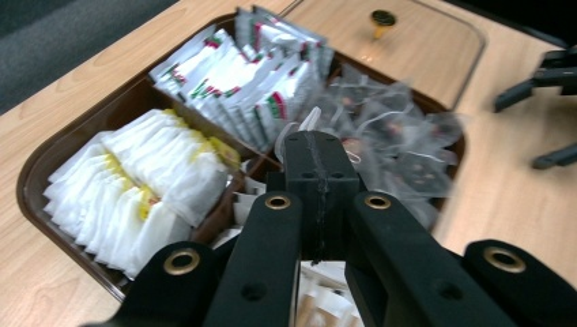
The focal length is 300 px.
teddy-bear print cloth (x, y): no teddy-bear print cloth in this image
the small white slip seen at [309, 123] camera range (cm): 22.7
